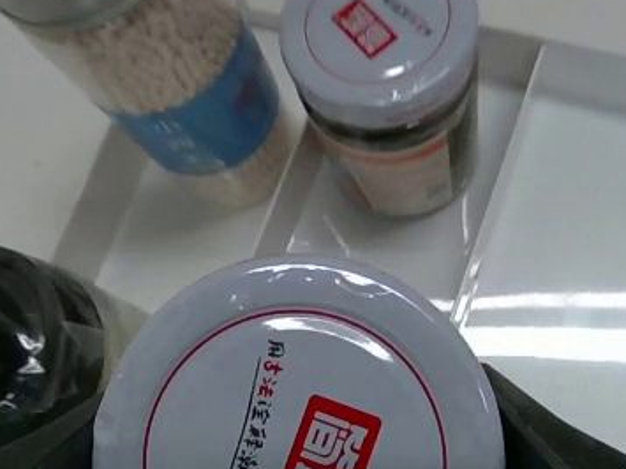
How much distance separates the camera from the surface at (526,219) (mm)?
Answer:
281
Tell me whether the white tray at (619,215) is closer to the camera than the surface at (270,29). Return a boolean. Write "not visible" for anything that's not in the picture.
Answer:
true
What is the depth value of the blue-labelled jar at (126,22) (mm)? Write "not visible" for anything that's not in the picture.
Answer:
188
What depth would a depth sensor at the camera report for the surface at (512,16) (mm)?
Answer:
316
